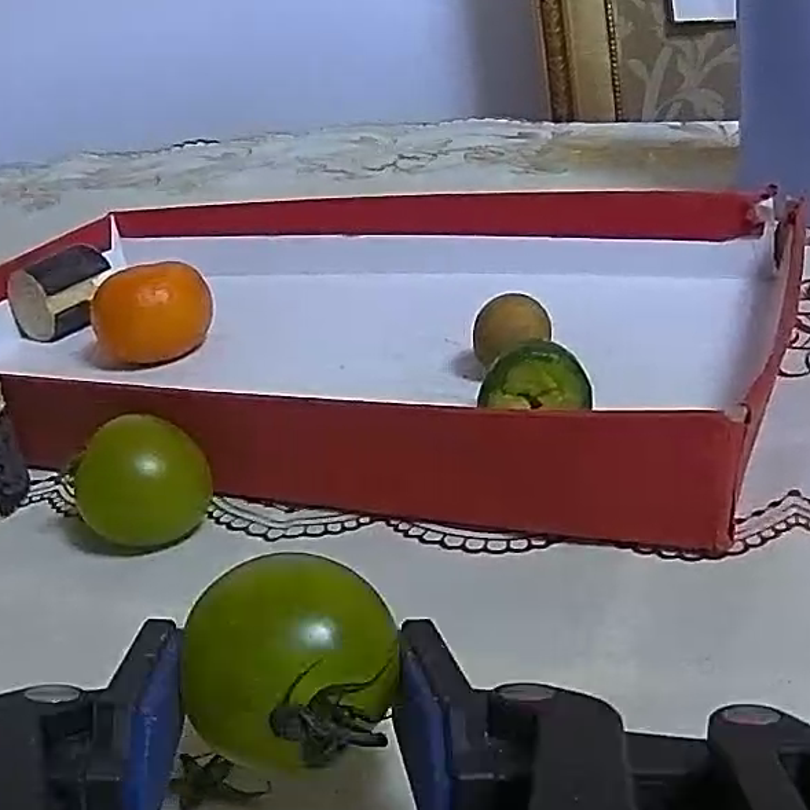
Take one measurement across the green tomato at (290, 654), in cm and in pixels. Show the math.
Actual size ≈ 2.9 cm
Opposite edges: (290, 553), (290, 769)
Apparent size = 769 − 553 = 216 px
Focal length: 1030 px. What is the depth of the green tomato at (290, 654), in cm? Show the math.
Distance = focal length × actual size ÷ apparent size = 1030 × 2.9 ÷ 216 = 13.8 cm
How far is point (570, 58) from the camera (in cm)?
92.5
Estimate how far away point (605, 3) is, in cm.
90.0
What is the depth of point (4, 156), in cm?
120.4
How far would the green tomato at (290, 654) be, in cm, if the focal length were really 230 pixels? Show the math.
Distance = focal length × actual size ÷ apparent size = 230 × 2.9 ÷ 216 = 3.1 cm
